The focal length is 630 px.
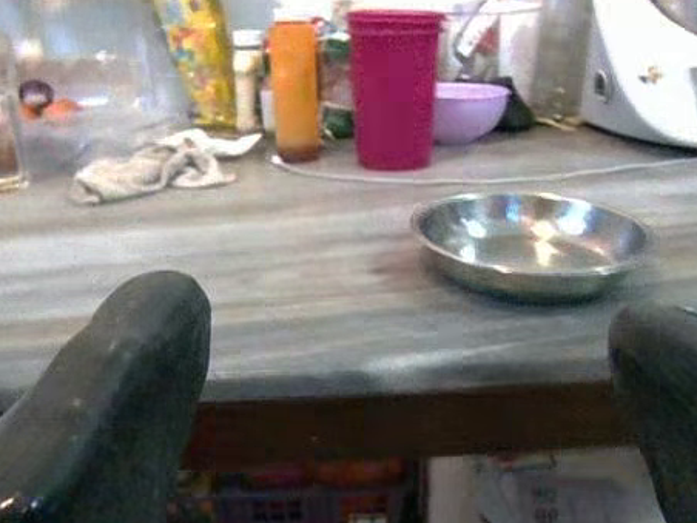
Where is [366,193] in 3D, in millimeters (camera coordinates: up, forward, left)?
(64, 591, -17)

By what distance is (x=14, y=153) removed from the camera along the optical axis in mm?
639

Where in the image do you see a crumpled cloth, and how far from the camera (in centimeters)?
[156, 164], 62.9 centimeters

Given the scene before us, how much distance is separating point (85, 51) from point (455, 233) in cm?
66.7

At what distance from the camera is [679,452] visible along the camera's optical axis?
0.079m

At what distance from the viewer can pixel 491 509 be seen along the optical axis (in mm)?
815

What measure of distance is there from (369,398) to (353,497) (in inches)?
28.22

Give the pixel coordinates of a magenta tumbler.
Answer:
(395, 88)

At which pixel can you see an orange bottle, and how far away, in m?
(295, 88), 0.680 m

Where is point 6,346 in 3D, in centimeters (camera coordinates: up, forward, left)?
(-4.8, 34.9, 19.0)

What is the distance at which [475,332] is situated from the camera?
33.9 cm

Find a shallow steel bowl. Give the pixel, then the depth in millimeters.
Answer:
(532, 238), 440 millimeters

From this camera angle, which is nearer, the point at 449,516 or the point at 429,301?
the point at 429,301

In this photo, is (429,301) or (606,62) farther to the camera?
(606,62)

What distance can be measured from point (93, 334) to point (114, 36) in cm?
89.6

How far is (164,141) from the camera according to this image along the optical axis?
73.0 cm

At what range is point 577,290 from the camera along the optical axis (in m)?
0.349

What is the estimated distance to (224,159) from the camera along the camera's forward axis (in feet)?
2.390

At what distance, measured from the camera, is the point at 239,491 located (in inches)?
37.65

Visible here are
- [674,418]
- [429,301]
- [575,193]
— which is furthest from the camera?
[575,193]

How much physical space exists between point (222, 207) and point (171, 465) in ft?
1.614
